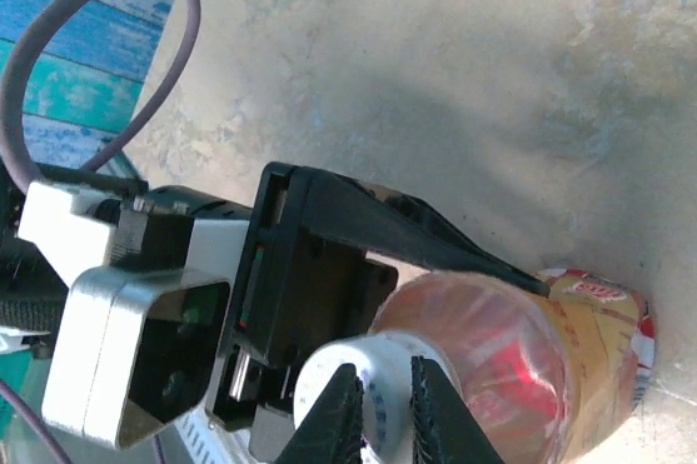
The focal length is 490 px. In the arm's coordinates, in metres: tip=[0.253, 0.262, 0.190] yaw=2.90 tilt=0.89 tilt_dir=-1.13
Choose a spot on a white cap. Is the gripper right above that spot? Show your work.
White cap: at (382, 355)
Where the gripper would land: (390, 387)
Offset right in the image ~ -0.003 m
Offset up in the image ~ 0.005 m
Image right, in the arm's axes = (cos(yaw), sin(yaw)) = (cos(2.90), sin(2.90)) = (-0.971, 0.239)
Image up, in the arm's axes = (-sin(yaw), cos(yaw)) = (-0.239, -0.971)
Move = offset right * image right + offset up * image up = -0.003 * (-0.971, 0.239) + 0.005 * (-0.239, -0.971) = (0.002, -0.006) m
Goal = tip + move = (0.253, 0.262) + (0.002, -0.006) = (0.255, 0.256) m
Distance to move = sqrt(0.002**2 + (-0.006)**2) = 0.006 m
Lined up (within 0.02 m)? 0.006 < 0.02, so yes
